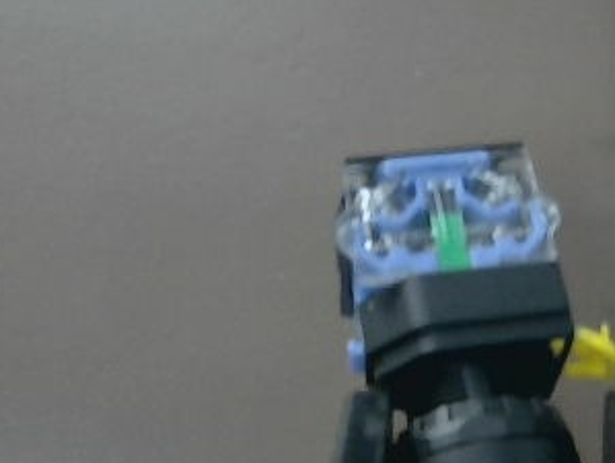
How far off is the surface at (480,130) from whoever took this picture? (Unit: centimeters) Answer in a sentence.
Its depth is about 22.0 cm.

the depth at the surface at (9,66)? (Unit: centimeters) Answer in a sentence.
That's 24.8 cm.

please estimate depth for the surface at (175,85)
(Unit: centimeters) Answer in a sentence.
Its depth is about 23.9 cm.

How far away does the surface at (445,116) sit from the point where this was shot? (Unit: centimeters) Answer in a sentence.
Its depth is about 22.4 cm.

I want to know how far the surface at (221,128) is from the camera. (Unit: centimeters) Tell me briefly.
Around 23.0 cm.

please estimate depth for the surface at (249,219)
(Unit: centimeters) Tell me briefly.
About 21.4 cm from the camera.

